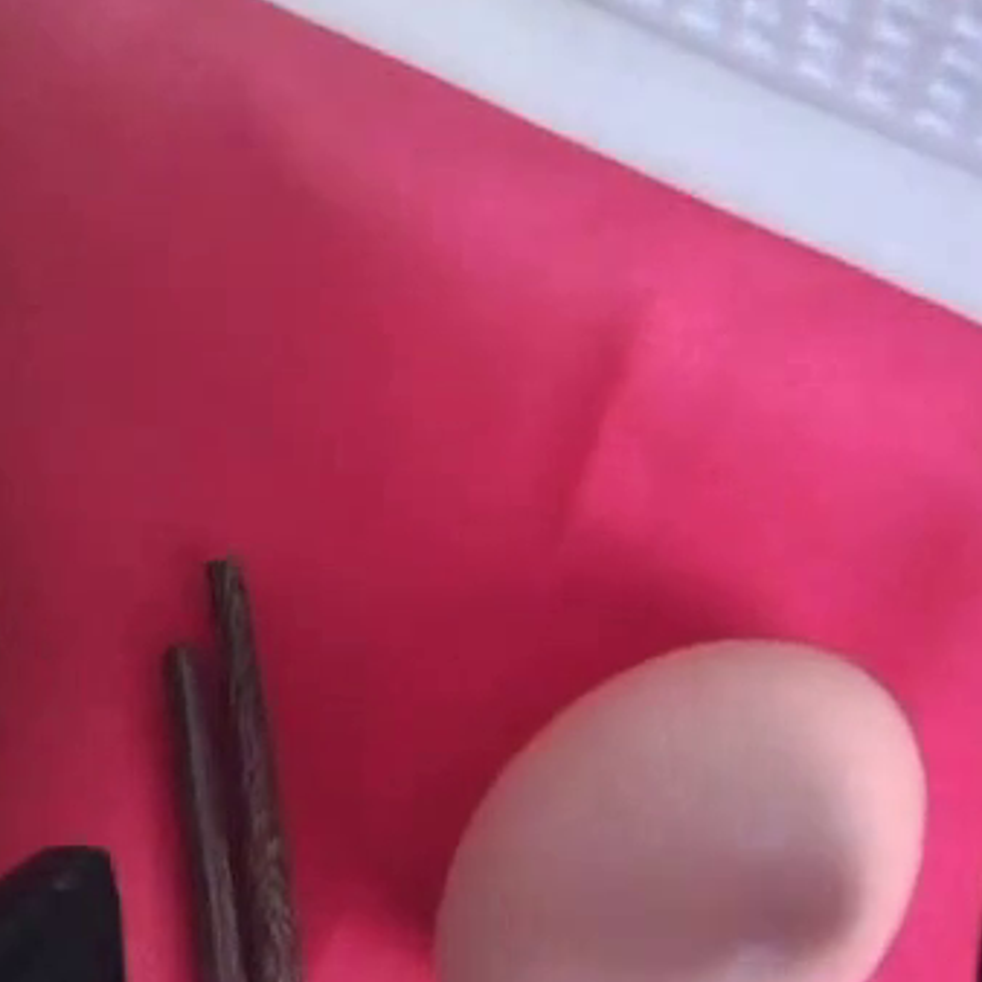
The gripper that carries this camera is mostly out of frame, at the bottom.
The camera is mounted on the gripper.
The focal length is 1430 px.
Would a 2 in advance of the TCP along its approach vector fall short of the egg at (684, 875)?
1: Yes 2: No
2
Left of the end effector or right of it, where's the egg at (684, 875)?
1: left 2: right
2
